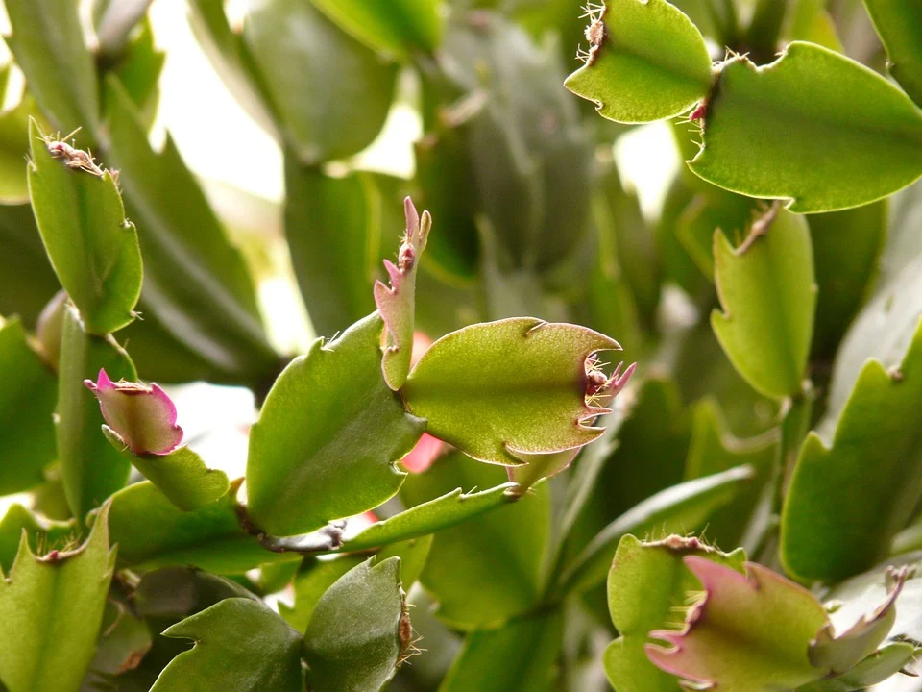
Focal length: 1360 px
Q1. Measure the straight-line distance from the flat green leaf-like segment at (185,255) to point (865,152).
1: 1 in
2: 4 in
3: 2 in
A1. 2

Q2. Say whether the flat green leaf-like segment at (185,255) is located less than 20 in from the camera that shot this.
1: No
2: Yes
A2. 2

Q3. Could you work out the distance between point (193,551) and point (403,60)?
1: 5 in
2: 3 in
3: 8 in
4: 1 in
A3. 1

